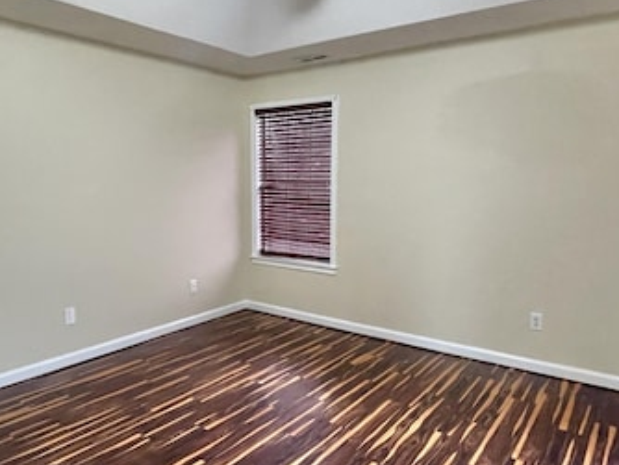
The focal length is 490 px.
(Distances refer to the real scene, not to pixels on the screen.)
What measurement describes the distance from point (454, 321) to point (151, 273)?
2.54 m

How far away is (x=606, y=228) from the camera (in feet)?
10.8

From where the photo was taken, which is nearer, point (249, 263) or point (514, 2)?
point (514, 2)

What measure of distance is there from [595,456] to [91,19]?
12.6 ft

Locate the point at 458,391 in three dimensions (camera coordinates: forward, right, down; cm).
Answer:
(327, 96, 105)

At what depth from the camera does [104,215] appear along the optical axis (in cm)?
372

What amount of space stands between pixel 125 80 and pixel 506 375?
3.65 m

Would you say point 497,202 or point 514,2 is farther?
point 497,202

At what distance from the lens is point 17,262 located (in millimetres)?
3203

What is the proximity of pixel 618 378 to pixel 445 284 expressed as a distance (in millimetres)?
1245

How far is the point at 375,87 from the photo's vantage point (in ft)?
13.6

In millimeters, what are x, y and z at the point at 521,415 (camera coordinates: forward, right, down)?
(2962, 1237, 1081)

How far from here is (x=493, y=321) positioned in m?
3.74

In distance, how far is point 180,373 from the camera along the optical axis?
345 cm

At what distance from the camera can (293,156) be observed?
472 centimetres

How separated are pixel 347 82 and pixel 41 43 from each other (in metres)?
2.41

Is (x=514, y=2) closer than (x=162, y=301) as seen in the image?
Yes

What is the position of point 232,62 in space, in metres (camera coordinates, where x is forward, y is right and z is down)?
(4.27, -0.70, -1.52)

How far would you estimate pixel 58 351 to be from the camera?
3473 mm

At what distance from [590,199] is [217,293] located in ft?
10.7

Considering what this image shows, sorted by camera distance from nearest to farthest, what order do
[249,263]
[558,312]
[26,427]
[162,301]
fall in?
[26,427], [558,312], [162,301], [249,263]

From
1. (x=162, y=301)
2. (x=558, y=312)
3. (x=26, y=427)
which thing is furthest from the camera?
(x=162, y=301)

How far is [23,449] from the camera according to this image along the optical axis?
2445mm
